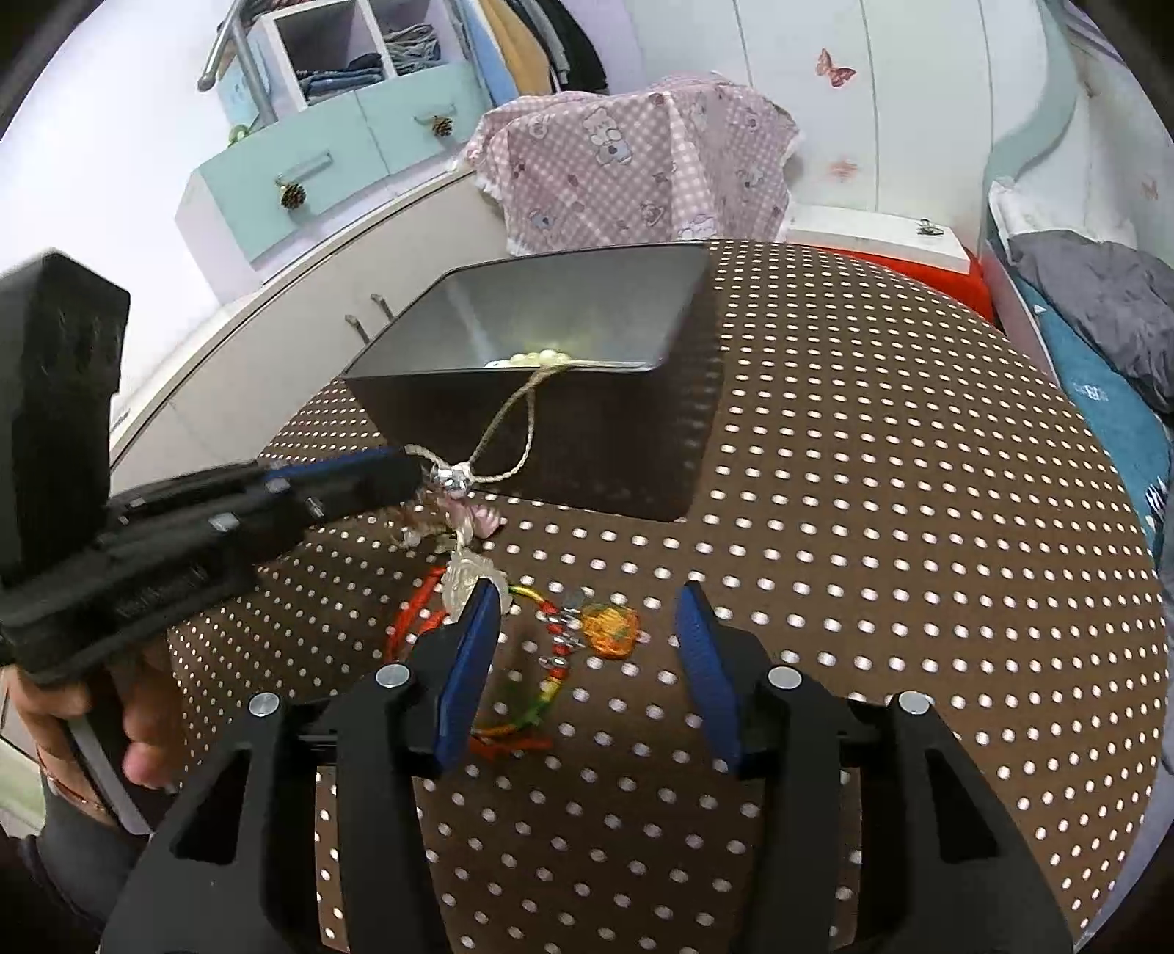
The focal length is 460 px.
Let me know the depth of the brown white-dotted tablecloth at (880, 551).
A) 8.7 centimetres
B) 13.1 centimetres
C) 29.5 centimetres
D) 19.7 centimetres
B
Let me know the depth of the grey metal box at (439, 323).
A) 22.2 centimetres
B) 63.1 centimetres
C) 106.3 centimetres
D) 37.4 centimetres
A
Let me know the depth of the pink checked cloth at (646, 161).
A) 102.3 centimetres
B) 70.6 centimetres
B
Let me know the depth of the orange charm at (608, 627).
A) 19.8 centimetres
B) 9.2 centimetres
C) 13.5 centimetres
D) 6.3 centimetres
C
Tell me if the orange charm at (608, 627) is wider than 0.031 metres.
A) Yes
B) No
B
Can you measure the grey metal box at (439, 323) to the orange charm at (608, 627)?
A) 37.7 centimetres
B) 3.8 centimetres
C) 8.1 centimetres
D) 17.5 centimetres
D
